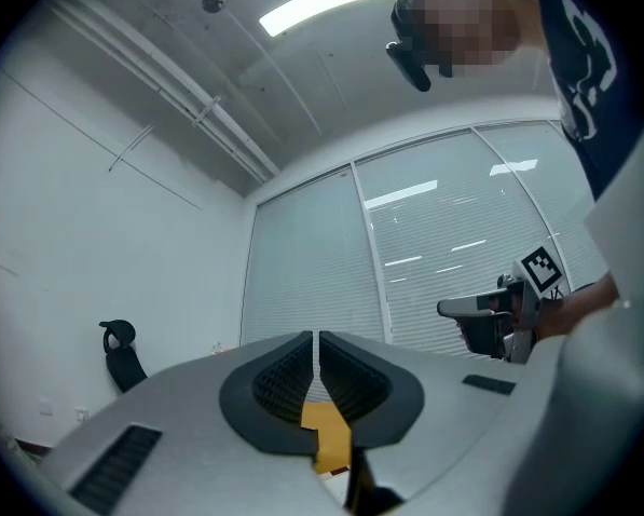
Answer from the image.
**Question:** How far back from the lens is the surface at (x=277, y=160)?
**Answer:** 198.5 cm

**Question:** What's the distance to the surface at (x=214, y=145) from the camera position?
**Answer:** 165.9 cm

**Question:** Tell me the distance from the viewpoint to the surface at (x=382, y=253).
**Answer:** 93.8 cm

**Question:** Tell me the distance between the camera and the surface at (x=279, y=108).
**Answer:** 176.7 cm

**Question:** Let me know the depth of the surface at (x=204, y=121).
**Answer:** 104.3 cm

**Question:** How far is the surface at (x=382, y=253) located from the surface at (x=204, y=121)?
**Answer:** 193.6 cm

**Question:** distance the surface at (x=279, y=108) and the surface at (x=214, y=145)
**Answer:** 105.4 cm

